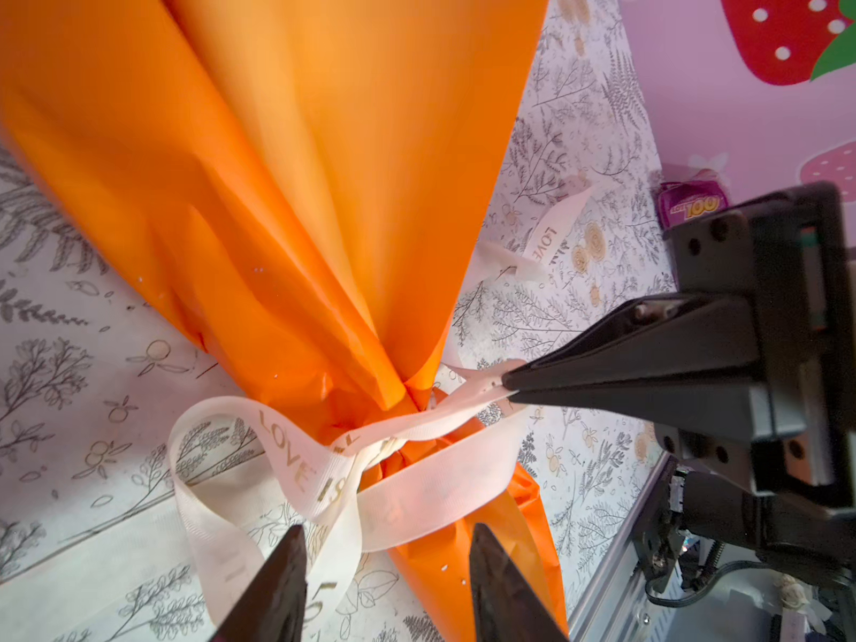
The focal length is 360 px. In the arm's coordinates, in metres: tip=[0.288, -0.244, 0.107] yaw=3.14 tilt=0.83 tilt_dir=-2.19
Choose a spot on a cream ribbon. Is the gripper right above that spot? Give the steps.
Cream ribbon: pixel (304, 473)
Where the gripper would land: (326, 508)
Offset right in the image ≈ -0.007 m
Offset up in the image ≈ 0.011 m
Image right, in the arm's axes = (cos(yaw), sin(yaw)) = (cos(3.14), sin(3.14)) = (-1.000, 0.002)
Image up, in the arm's axes = (-sin(yaw), cos(yaw)) = (-0.002, -1.000)
Move = offset right * image right + offset up * image up = -0.007 * (-1.000, 0.002) + 0.011 * (-0.002, -1.000) = (0.007, -0.011) m
Goal = tip + move = (0.288, -0.244) + (0.007, -0.011) = (0.295, -0.255) m
Distance to move = sqrt(0.007^2 + (-0.011)^2) = 0.013 m
Lined up (within 0.02 m)? 0.013 < 0.02, so yes
